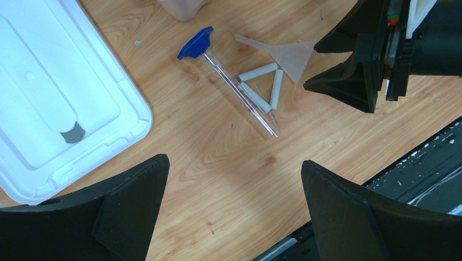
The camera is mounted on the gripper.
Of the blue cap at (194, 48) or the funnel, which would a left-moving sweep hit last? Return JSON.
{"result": "the blue cap"}

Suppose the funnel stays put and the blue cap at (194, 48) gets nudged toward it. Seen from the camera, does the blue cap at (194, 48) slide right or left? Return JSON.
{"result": "right"}

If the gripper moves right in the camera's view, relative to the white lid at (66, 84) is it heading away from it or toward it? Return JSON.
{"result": "away from it"}

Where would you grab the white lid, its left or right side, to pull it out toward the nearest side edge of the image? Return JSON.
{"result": "left"}

